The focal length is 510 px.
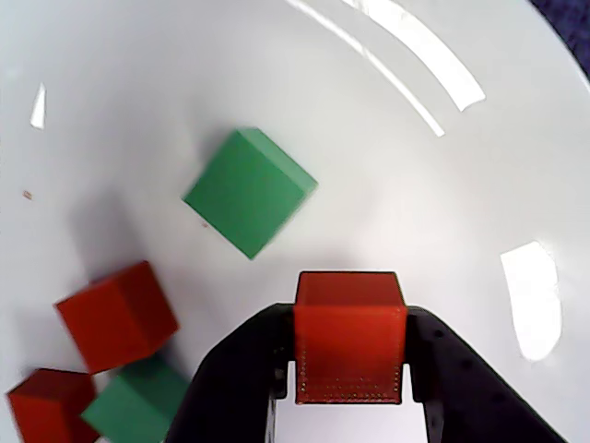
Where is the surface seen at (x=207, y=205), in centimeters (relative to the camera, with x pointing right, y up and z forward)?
(-2.8, 0.3, 11.1)

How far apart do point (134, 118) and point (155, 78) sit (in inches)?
0.50

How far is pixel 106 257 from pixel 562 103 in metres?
0.139

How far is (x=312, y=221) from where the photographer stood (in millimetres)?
134

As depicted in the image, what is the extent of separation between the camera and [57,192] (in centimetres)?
13.5

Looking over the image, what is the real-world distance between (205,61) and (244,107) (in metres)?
0.017

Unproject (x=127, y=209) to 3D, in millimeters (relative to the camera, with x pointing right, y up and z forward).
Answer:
(-58, 2, 134)

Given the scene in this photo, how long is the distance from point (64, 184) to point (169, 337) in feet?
0.187

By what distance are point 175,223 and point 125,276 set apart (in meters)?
0.021

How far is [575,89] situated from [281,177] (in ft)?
0.280

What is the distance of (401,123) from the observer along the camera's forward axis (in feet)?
0.420

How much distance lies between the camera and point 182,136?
0.127m

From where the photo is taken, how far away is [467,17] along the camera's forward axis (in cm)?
12.1

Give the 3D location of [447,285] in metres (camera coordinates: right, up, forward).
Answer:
(0.031, -0.018, 0.134)

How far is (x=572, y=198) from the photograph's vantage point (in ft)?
0.419

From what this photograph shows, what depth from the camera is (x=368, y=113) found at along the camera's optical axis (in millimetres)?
128

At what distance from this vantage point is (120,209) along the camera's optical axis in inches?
5.27

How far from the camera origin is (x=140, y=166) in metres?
0.130
